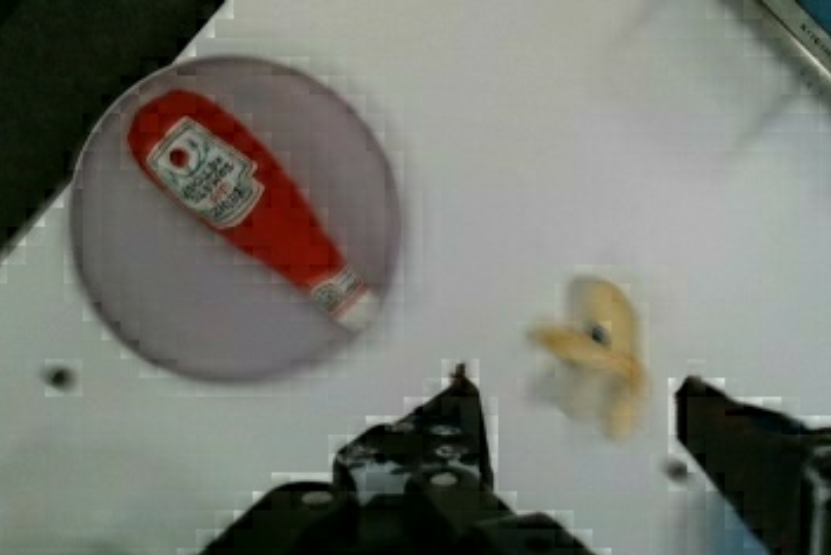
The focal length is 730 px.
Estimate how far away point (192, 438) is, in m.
0.560
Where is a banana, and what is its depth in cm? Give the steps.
Location: (596, 360)
Opposite edges: (572, 303), (636, 427)
Span in pixels = √((636 - 572)² + (427 - 303)²) = 140 px
Actual span ≈ 10.9 cm
Depth = focal length × actual span / span in pixels = 730 × 10.9 / 140 = 56.8 cm
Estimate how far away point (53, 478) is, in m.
0.559
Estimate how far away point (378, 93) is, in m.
0.558
